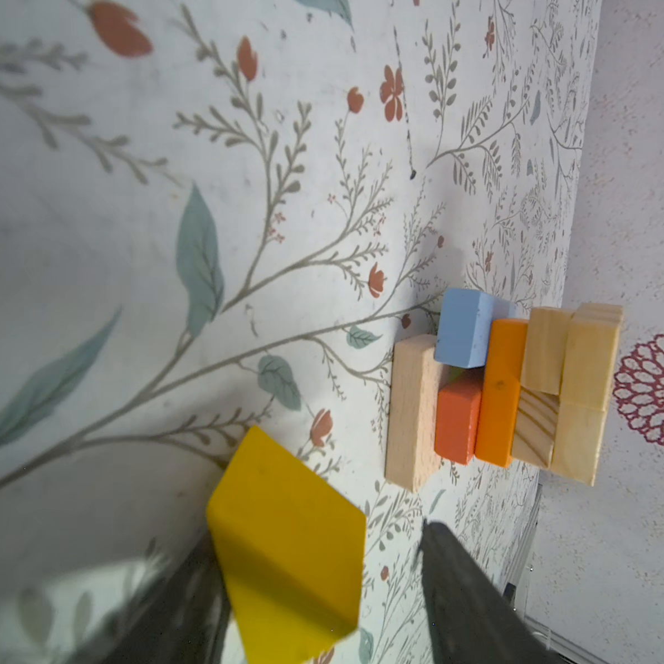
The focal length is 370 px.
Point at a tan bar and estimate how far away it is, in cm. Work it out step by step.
Location: (410, 416)
Endpoints: (388, 411), (435, 414)
Apparent size = √((435 − 388)² + (414 − 411)²) = 47 px
Actual size ≈ 2.0 cm
Distance = focal length × actual size ÷ apparent size = 370 × 2.0 ÷ 47 = 15.7 cm
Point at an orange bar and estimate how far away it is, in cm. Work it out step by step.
Location: (500, 394)
Endpoints: (491, 463), (512, 319)
Apparent size = √((512 − 491)² + (463 − 319)²) = 146 px
Actual size ≈ 5.9 cm
Distance = focal length × actual size ÷ apparent size = 370 × 5.9 ÷ 146 = 15.0 cm
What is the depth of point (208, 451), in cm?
9.1
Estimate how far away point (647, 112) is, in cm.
49.3
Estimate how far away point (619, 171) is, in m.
0.52
